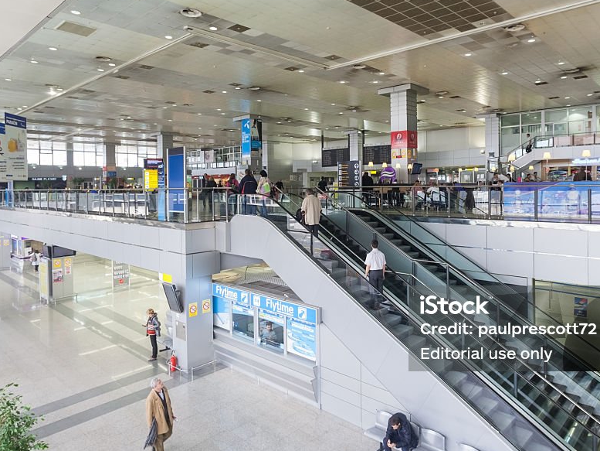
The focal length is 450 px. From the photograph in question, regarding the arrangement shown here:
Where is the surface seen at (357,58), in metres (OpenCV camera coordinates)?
(1.79, -5.08, 13.79)

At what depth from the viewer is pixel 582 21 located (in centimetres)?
1038

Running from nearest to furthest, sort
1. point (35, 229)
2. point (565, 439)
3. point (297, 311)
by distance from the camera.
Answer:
point (565, 439), point (297, 311), point (35, 229)

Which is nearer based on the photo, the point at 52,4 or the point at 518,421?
the point at 52,4

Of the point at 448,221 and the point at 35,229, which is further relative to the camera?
the point at 35,229

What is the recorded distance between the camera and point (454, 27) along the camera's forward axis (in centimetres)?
1092

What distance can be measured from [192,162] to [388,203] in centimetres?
3732

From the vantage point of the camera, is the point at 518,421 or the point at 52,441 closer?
the point at 518,421

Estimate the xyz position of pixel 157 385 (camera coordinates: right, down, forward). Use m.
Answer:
(-2.28, 2.58, 7.34)

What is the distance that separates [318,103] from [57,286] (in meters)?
13.7

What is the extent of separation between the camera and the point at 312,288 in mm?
9115

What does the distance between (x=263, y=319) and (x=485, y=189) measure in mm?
6438

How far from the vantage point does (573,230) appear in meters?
9.30

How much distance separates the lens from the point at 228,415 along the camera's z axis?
8979mm

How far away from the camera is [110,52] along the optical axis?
44.9 feet

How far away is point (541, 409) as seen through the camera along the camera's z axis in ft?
21.1

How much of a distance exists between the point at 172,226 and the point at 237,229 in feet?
5.46

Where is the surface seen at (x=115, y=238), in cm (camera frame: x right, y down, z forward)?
(-562, 42, 1419)

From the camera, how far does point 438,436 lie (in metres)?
6.85

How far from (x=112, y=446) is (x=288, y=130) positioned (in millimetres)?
25167

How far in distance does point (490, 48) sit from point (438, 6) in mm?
3744

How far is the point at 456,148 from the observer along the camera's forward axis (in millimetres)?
30669

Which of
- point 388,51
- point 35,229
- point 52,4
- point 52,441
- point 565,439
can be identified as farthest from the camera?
point 35,229
